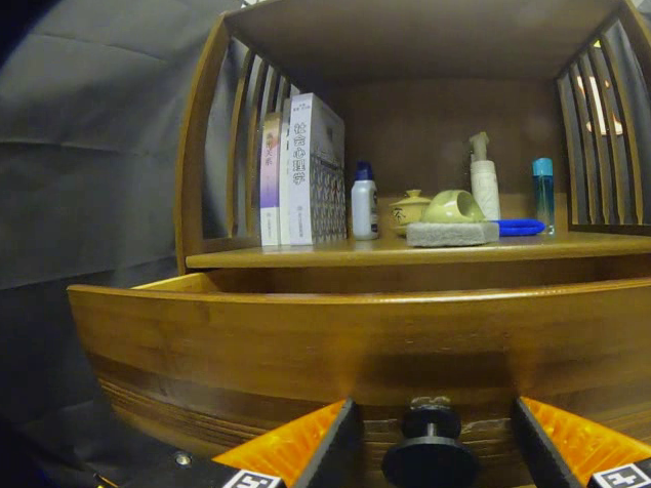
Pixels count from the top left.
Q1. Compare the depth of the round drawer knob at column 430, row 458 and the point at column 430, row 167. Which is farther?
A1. The point at column 430, row 167

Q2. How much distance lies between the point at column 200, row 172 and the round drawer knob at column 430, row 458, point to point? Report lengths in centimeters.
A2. 38.2 cm

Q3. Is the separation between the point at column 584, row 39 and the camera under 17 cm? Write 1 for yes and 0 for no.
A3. 0

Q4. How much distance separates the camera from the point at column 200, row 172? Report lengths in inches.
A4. 14.7 in

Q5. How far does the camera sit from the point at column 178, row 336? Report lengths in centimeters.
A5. 17.2 cm

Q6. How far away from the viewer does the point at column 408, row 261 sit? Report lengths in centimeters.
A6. 27.5 cm

